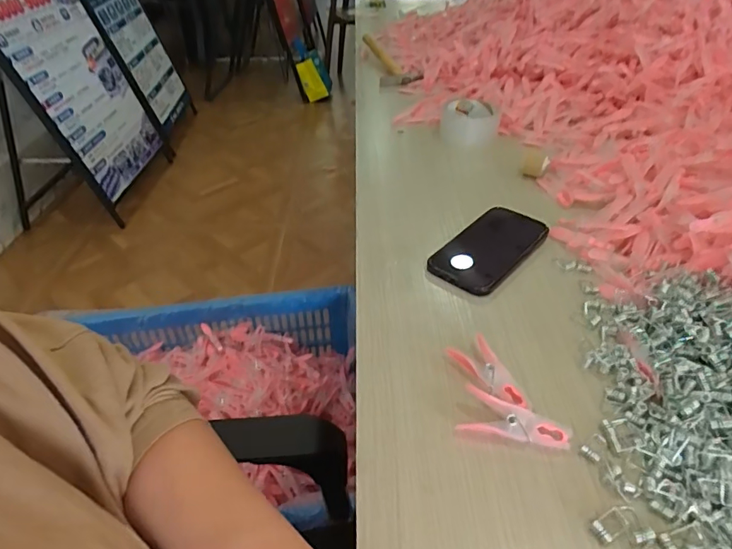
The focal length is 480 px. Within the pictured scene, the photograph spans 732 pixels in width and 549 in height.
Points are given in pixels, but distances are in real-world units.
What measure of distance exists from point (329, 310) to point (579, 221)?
22.56 inches

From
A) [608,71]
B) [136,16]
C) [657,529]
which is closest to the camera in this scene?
[657,529]

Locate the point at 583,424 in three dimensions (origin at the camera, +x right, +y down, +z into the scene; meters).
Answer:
(0.165, 0.114, 0.366)

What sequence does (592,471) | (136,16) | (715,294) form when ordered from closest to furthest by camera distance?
(592,471) → (715,294) → (136,16)

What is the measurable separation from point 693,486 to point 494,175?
1.630 feet

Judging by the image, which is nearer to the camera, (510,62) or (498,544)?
(498,544)

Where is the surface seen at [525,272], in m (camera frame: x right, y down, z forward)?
(0.170, -0.002, 0.514)

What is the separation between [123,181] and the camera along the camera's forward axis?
5.764ft

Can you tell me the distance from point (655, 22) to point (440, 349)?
812 mm

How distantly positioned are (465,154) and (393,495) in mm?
565

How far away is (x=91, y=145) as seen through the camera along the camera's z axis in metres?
1.702

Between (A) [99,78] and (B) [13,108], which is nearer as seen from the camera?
(B) [13,108]

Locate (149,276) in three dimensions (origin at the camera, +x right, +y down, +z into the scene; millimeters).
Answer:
(-779, 8, 1731)

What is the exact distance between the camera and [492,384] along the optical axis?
1.263 feet

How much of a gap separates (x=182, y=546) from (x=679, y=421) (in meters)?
0.341

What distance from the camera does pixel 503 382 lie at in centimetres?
38.5

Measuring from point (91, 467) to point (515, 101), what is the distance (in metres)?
0.850

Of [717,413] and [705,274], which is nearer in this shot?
[717,413]

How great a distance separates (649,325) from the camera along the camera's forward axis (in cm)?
43.2

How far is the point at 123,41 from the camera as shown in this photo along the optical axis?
2077mm

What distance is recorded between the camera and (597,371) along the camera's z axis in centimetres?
40.5

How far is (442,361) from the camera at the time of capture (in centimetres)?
41.5

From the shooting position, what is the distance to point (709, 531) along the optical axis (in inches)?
11.72
